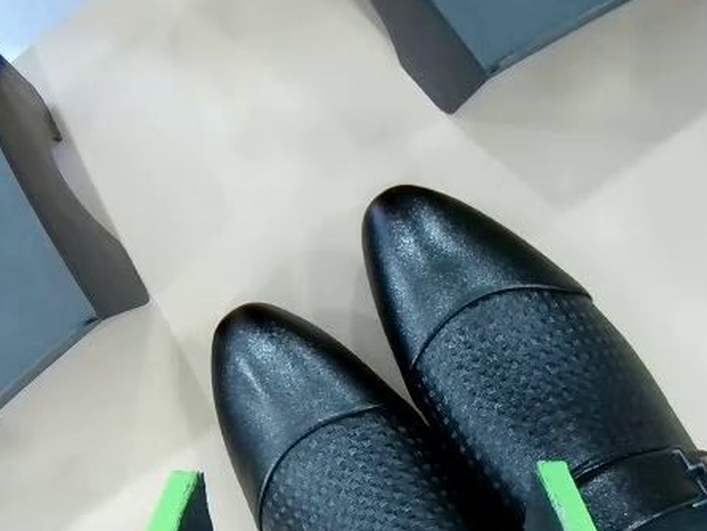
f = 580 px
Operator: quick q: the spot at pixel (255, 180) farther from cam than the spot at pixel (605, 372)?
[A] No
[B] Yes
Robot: B
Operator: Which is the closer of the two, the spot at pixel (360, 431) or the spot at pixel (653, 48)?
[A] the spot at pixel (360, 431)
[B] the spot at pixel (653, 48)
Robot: A
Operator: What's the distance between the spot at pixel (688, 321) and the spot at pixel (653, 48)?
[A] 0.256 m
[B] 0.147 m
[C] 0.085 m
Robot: B
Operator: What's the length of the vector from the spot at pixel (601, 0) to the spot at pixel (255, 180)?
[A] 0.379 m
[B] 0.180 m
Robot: B
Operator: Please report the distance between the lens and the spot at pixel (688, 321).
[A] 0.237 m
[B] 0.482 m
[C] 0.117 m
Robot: A
